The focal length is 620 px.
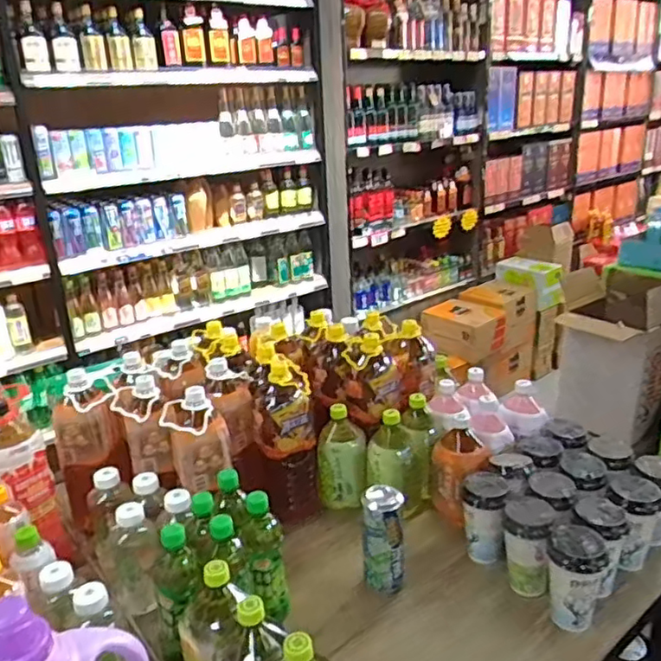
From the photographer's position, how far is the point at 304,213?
2890 mm

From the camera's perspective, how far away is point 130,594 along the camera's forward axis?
96.3cm

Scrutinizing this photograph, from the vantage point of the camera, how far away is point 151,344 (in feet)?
8.460

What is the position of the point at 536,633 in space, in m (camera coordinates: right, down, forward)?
(0.302, 0.444, 0.909)

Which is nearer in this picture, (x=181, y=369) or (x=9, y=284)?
(x=181, y=369)

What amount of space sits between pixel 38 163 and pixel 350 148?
1316mm

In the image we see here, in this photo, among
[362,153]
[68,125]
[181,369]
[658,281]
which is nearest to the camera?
[181,369]

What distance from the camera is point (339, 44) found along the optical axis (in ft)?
8.367

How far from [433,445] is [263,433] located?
1.050ft

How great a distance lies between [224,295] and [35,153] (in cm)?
94.2

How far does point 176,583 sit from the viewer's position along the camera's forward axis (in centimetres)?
86.5

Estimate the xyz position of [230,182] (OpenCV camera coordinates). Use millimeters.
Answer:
(-422, -627, 2622)

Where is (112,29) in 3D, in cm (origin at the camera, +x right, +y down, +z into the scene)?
(-75.0, -103.6, 213.8)

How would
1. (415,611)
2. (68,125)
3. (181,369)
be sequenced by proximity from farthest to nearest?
(68,125) > (181,369) > (415,611)

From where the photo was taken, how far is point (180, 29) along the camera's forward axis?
226.7 centimetres

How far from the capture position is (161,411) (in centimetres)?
105.0

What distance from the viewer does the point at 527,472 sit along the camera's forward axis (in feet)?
3.454

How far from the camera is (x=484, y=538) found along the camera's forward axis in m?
1.022

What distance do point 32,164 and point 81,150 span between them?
183 mm

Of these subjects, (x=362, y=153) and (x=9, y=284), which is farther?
(x=362, y=153)

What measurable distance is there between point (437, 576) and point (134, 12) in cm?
206.6

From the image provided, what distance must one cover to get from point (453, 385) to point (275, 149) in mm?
1762

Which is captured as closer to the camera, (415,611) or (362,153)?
(415,611)
